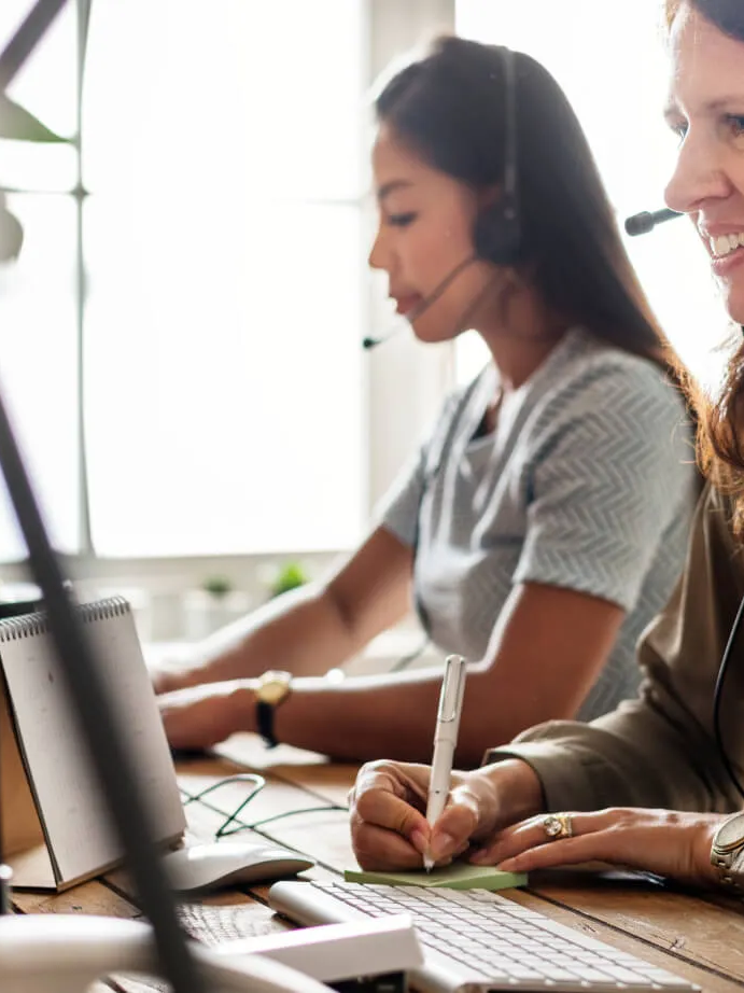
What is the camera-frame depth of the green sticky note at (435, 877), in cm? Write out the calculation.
Edge pixels: (344, 871), (527, 880)
True size parallel to the image plane ≈ 12.2 cm
Apparent size = √((527 - 344)² + (880 - 871)²) = 183 px
Focal length ≈ 1580 px
Depth = focal length × true size / apparent size = 1580 × 12.2 / 183 = 105.3 cm
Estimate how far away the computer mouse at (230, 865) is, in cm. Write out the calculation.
Edge pixels: (173, 888), (314, 861)
True size parallel to the image plane ≈ 9.4 cm
Apparent size = √((314 - 173)² + (888 - 861)²) = 144 px
Depth = focal length × true size / apparent size = 1580 × 9.4 / 144 = 103.1 cm
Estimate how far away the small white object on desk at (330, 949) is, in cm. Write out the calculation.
Edge pixels: (216, 952), (413, 922)
True size parallel to the image plane ≈ 9.5 cm
Apparent size = √((413 - 216)² + (952 - 922)²) = 199 px
Depth = focal length × true size / apparent size = 1580 × 9.5 / 199 = 75.4 cm
